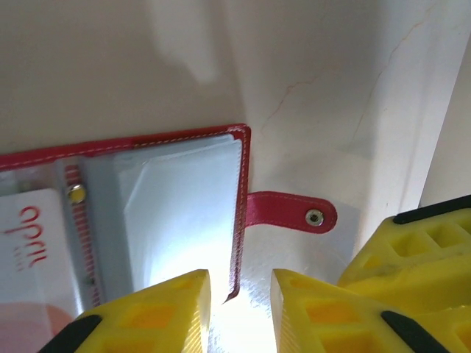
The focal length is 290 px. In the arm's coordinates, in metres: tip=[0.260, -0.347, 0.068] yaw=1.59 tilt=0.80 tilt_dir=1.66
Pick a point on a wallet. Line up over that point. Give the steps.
Wallet: pixel (157, 207)
Going straight down, the gripper lands at: (173, 237)
Offset right in the picture ≈ -0.005 m
Offset up in the picture ≈ 0.016 m
Picture right, in the arm's axes = (cos(yaw), sin(yaw)) = (cos(1.59), sin(1.59)) = (-0.019, 1.000)
Picture up, in the arm's axes = (-sin(yaw), cos(yaw)) = (-1.000, -0.019)
Move = offset right × picture right + offset up × picture up = -0.005 × (-0.019, 1.000) + 0.016 × (-1.000, -0.019) = (-0.016, -0.005) m
New position = tip + move = (0.260, -0.347) + (-0.016, -0.005) = (0.244, -0.352) m
Distance to move = √((-0.016)² + (-0.005)²) = 0.017 m
Lined up before the move (within 0.02 m)? 0.017 < 0.02, so yes
